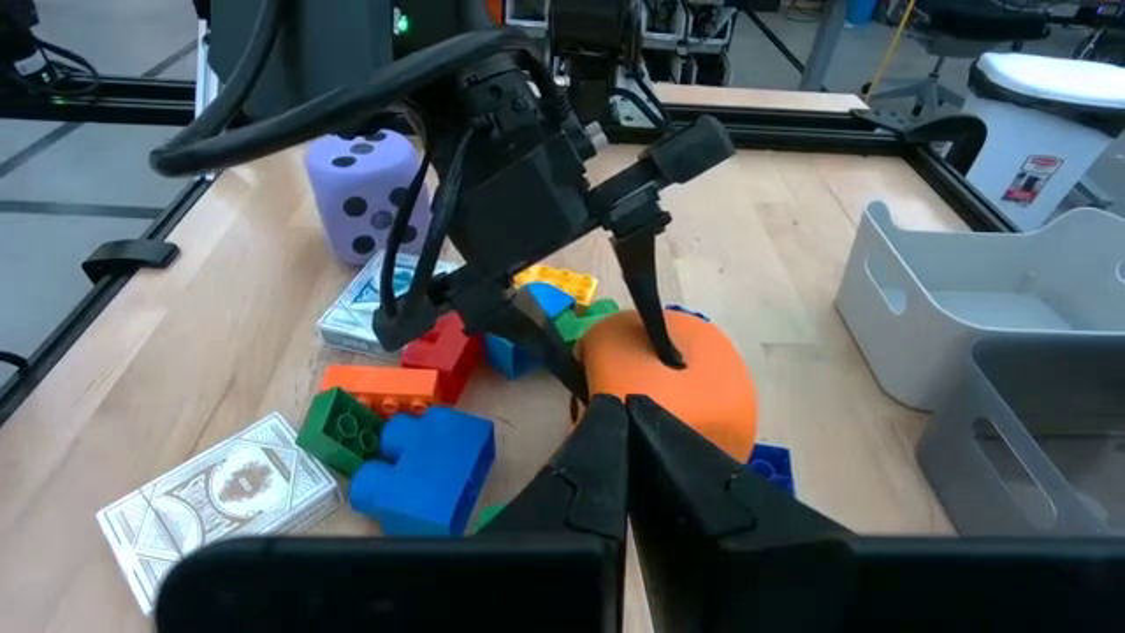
The green block @ (338, 436) is roughly 4.3 centimeters across.
The range from the camera to the small blue block @ (415, 489) is 27.6 centimeters.
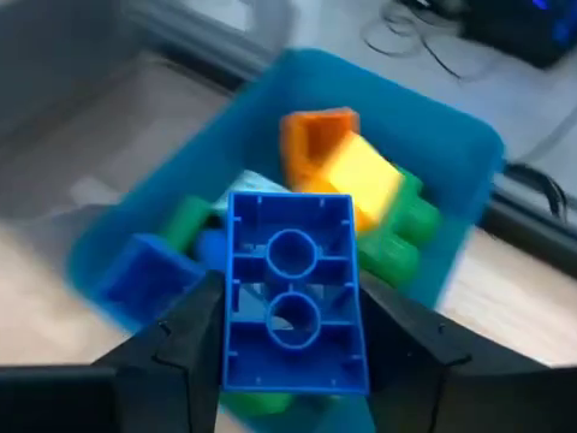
The small blue block @ (296, 353) is roughly 3.1 centimeters across.
The range from the camera to the green block @ (186, 221) is 18.0 centimeters.
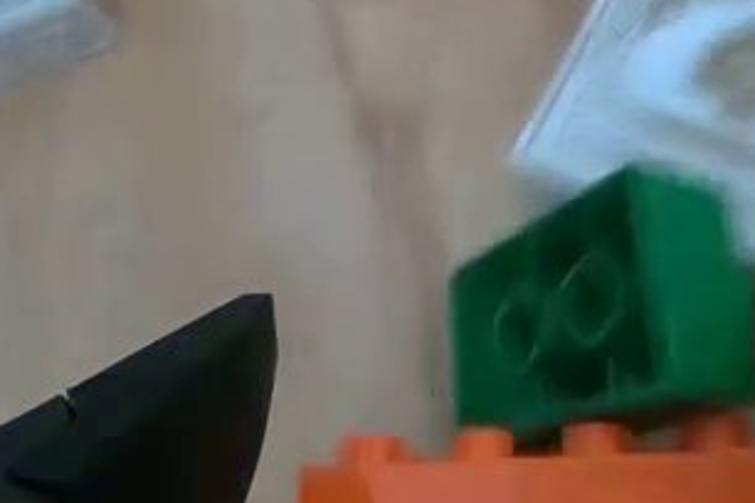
The range from the camera to the green block is 11.3 centimeters.
